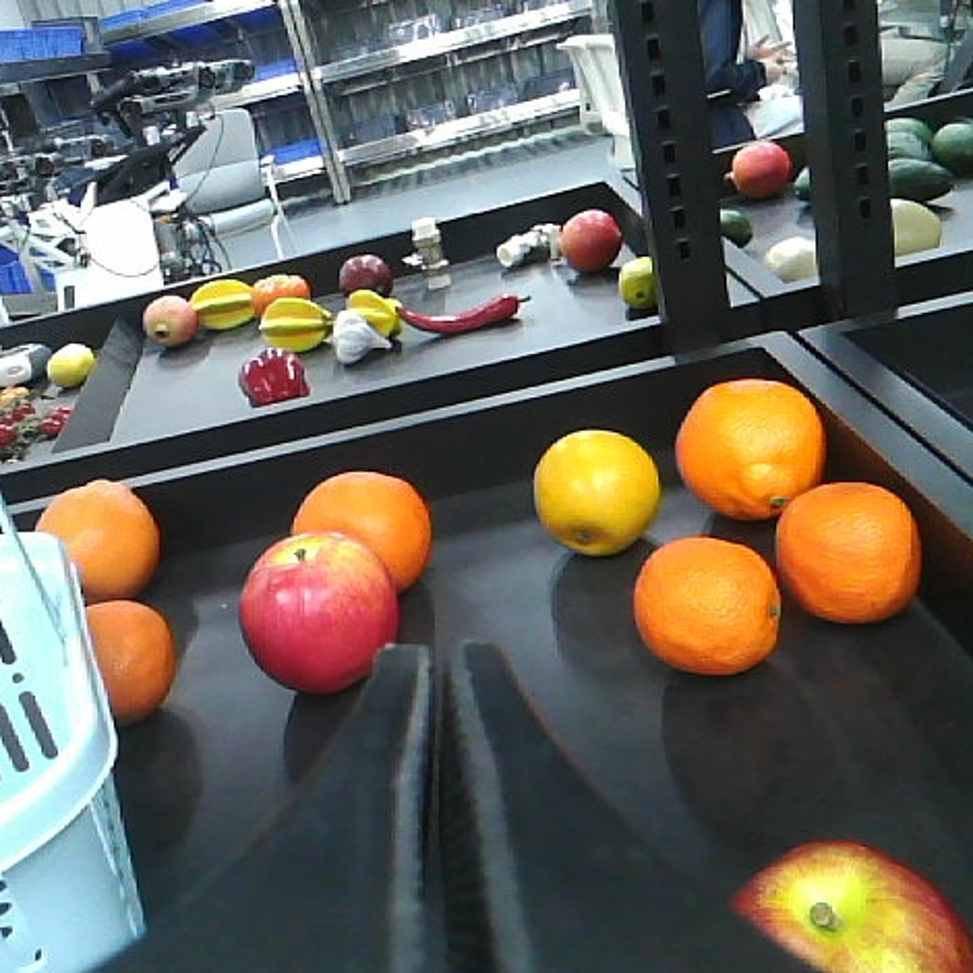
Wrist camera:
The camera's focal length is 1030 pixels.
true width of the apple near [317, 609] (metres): 0.091
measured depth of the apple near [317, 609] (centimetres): 59.3
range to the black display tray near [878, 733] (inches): 19.2
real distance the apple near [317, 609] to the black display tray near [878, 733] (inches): 11.8
